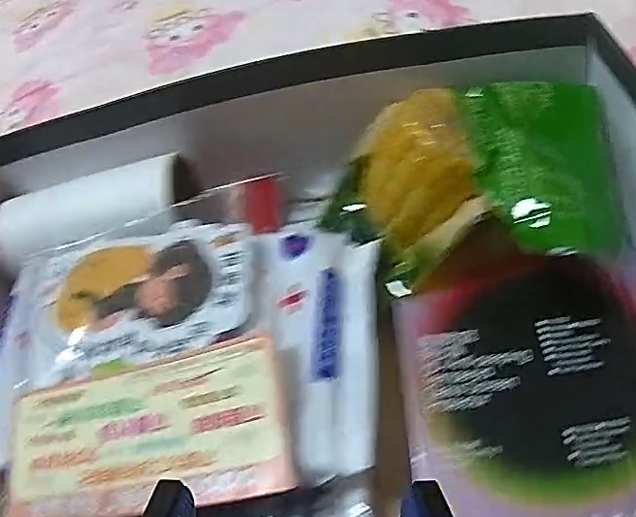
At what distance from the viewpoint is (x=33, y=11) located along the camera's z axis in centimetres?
55.4

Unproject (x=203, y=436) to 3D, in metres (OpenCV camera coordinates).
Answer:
(-0.036, 0.056, 0.180)

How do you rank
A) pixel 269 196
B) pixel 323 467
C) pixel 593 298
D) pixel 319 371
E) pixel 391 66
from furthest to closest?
pixel 269 196, pixel 391 66, pixel 593 298, pixel 319 371, pixel 323 467

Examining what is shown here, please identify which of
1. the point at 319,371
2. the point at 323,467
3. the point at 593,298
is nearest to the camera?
the point at 323,467

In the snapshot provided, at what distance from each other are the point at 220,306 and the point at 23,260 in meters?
0.113

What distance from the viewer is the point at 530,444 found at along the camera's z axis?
18.3 cm

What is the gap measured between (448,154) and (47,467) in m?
0.179

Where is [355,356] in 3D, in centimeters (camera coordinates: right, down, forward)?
(1.2, 3.2, 19.4)

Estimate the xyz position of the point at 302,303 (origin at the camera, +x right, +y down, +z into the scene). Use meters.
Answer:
(-0.005, 0.015, 0.207)

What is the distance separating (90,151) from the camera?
25.9 centimetres

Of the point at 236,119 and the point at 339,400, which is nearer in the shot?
the point at 339,400

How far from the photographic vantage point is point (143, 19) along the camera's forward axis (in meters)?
0.472

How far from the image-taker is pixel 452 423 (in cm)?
19.3

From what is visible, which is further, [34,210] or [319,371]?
[34,210]

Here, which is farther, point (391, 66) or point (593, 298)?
point (391, 66)

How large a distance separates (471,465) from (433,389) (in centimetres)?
3.1

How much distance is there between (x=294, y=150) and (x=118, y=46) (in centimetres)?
26.9

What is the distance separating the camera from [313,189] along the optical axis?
280 mm

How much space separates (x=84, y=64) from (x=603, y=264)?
411 millimetres

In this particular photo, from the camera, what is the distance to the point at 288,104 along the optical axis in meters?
0.250

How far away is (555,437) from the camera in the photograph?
183mm

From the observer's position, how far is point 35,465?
0.188 meters

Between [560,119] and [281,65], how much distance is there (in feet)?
0.373
